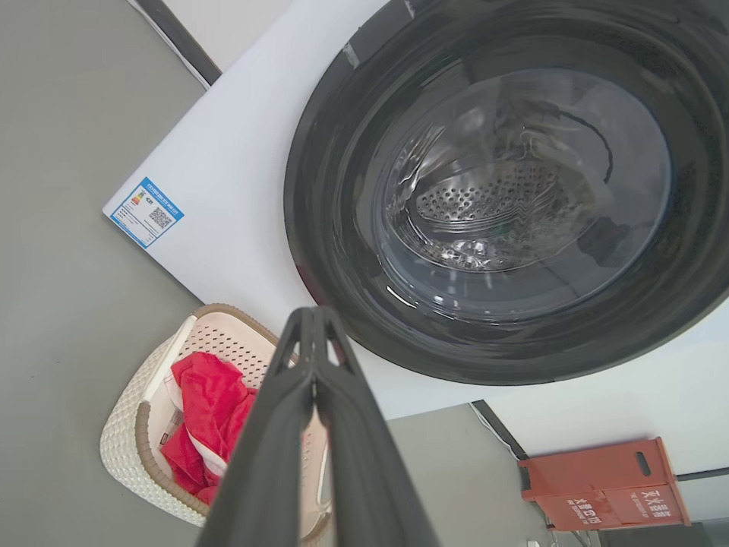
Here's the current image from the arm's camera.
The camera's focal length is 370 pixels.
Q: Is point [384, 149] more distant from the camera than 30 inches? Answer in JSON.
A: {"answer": false}
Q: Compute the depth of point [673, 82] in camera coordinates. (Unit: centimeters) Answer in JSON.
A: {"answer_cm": 31.7}
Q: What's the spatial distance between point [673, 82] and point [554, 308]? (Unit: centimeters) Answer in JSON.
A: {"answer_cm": 26.7}
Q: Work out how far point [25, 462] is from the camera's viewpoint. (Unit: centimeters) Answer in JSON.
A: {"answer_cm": 33.9}
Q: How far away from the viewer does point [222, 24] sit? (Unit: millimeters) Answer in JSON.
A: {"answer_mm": 816}
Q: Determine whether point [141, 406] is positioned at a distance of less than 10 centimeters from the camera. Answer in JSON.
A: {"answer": false}
